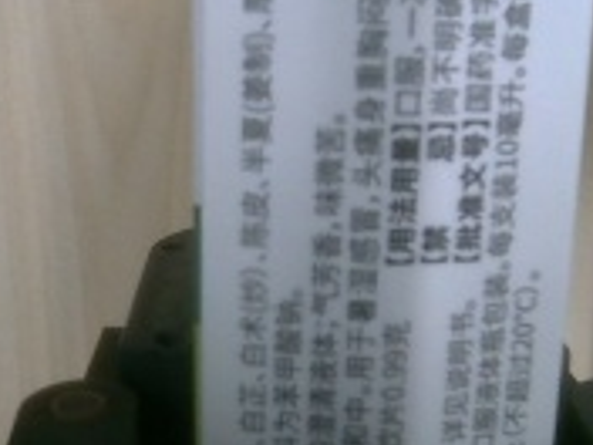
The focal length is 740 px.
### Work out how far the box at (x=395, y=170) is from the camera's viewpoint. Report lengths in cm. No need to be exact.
6 cm

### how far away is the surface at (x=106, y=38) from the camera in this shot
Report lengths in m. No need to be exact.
0.17 m

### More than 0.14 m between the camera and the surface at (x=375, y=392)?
No

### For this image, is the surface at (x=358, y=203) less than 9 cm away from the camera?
Yes

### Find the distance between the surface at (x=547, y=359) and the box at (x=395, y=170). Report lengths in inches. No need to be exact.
1 in

